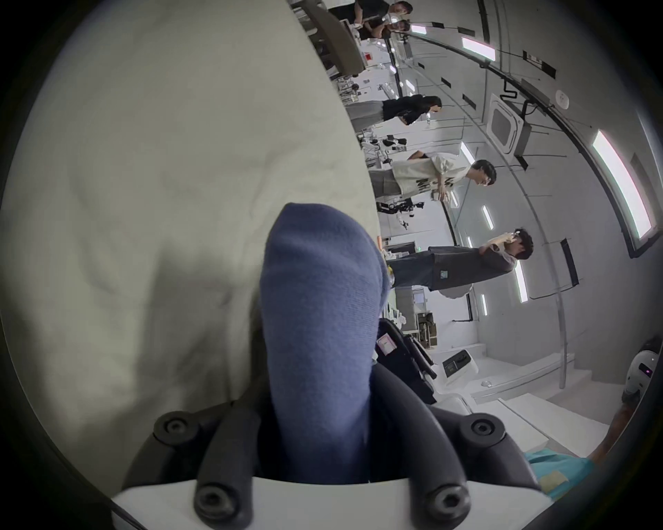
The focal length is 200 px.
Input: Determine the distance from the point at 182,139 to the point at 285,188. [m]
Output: Estimated: 0.109 m.
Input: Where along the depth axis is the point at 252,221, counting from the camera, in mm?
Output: The camera is 127 mm from the point at 252,221.
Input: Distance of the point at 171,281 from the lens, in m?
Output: Looks like 0.069 m.
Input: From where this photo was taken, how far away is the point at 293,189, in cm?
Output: 18.7 cm.
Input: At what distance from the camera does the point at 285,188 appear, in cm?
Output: The camera is 17.2 cm from the point at 285,188.
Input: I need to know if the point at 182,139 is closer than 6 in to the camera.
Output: yep
